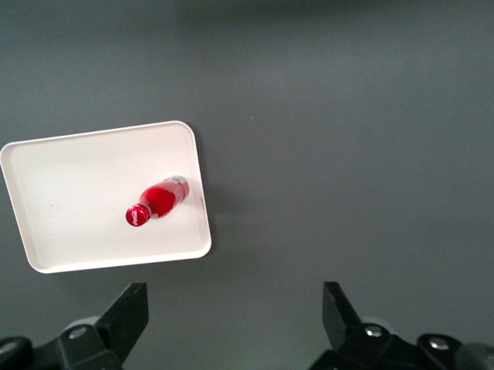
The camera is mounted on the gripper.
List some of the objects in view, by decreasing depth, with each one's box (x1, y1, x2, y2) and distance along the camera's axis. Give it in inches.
- white rectangular tray: [0, 121, 211, 273]; 22.8 in
- red bottle: [126, 176, 189, 227]; 17.3 in

